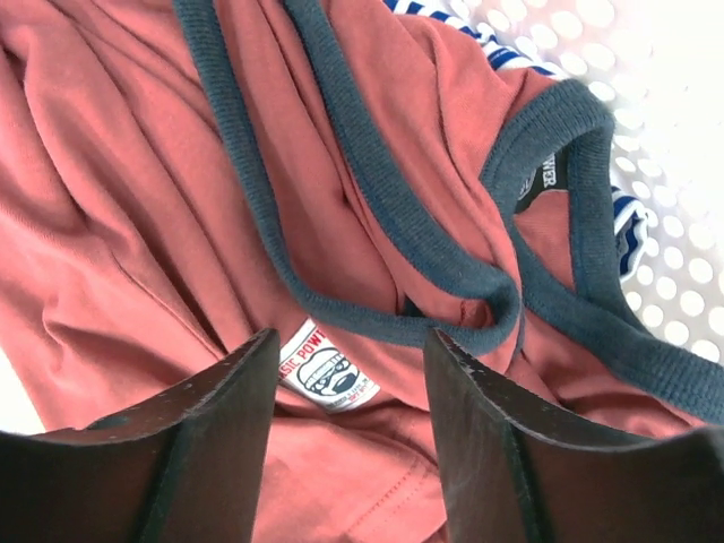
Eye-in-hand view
distant one of point (281, 433), point (300, 74):
Point (281, 433).
depth at point (489, 19):
13.3 centimetres.
depth at point (397, 484):
16.3 centimetres.
point (489, 19) → point (524, 300) length:
9.5 centimetres.
camera range to point (348, 457):
16.3 centimetres.
distance from camera to point (524, 300):
16.5 centimetres.
camera-to-point (387, 403) distance:
17.1 centimetres.
